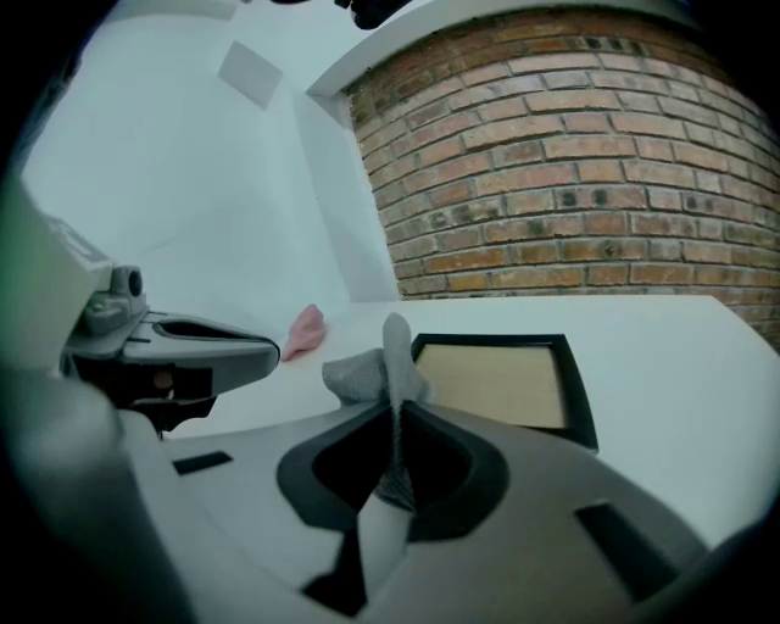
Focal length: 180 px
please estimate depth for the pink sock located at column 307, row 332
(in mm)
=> That's 301 mm.
